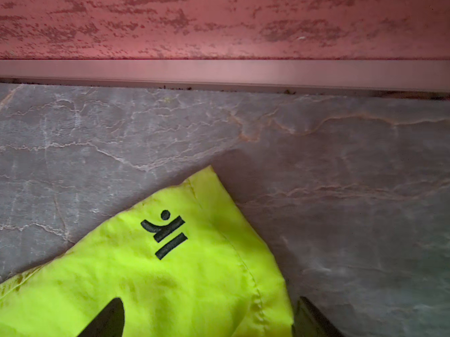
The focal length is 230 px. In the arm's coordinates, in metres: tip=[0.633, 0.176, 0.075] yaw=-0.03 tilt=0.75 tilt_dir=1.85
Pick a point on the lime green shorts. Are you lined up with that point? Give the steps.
Lime green shorts: pixel (178, 254)
Going straight down, the gripper lands at: (224, 289)
Gap right in the picture ≈ -0.030 m
Gap up in the picture ≈ 0.019 m
Picture right, in the arm's axes = (cos(yaw), sin(yaw)) = (cos(-0.03), sin(-0.03)) = (1.000, -0.030)
Picture up, in the arm's axes = (-sin(yaw), cos(yaw)) = (0.030, 1.000)
Move = gap right × picture right + gap up × picture up = -0.030 × (1.000, -0.030) + 0.019 × (0.030, 1.000) = (-0.029, 0.020) m
New position = tip + move = (0.633, 0.176) + (-0.029, 0.020) = (0.604, 0.196) m
Length of the move = √((-0.029)² + 0.020²) = 0.035 m
Lined up (within 0.02 m)? 0.035 ≥ 0.02, so no
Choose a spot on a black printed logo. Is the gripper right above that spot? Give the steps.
Black printed logo: pixel (163, 231)
Going straight down, the gripper lands at: (224, 289)
Gap right in the picture ≈ -0.039 m
Gap up in the picture ≈ 0.034 m
Picture right, in the arm's axes = (cos(yaw), sin(yaw)) = (cos(-0.03), sin(-0.03)) = (1.000, -0.030)
Picture up, in the arm's axes = (-sin(yaw), cos(yaw)) = (0.030, 1.000)
Move = gap right × picture right + gap up × picture up = -0.039 × (1.000, -0.030) + 0.034 × (0.030, 1.000) = (-0.038, 0.035) m
New position = tip + move = (0.633, 0.176) + (-0.038, 0.035) = (0.595, 0.211) m
Length of the move = √((-0.038)² + 0.035²) = 0.052 m
Lined up (within 0.02 m)? 0.052 ≥ 0.02, so no
